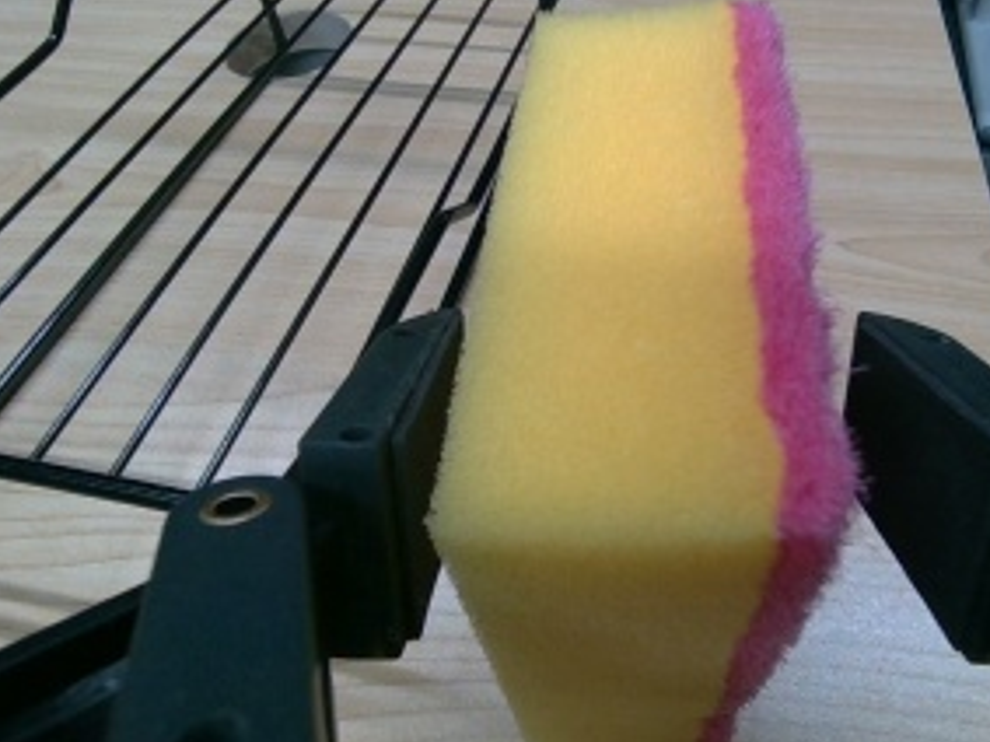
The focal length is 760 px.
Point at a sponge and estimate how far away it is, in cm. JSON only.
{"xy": [648, 484], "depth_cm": 5.2}
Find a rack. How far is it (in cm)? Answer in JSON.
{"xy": [124, 351], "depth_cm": 20.2}
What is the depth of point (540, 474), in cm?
5.4
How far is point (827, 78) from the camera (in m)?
0.27
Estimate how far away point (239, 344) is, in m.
0.20
